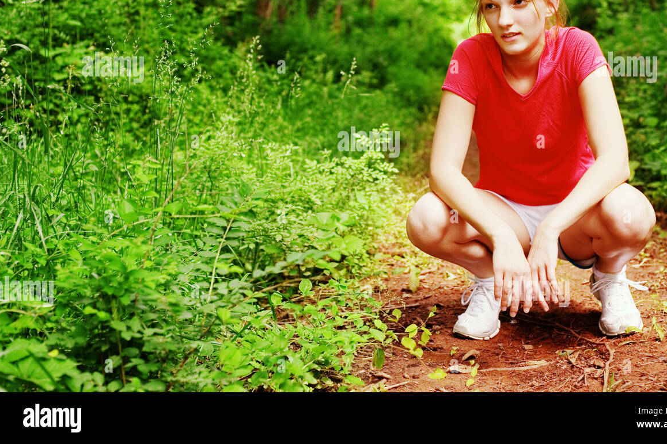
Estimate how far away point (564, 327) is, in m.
2.68
